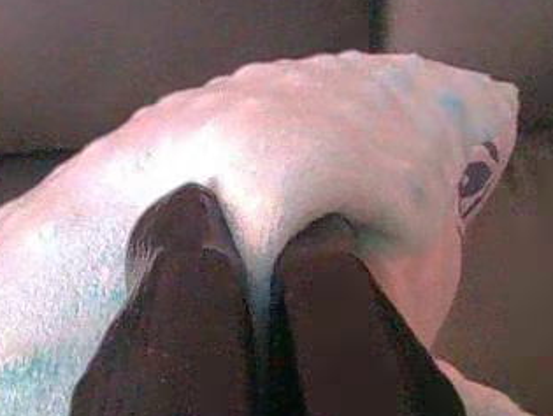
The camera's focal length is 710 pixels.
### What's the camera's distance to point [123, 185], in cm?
12.1

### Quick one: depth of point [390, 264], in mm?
113

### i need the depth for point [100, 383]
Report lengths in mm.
65

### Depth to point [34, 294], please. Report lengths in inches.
4.0

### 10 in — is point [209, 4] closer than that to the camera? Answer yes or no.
No.

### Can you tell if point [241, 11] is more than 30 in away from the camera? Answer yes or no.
No.

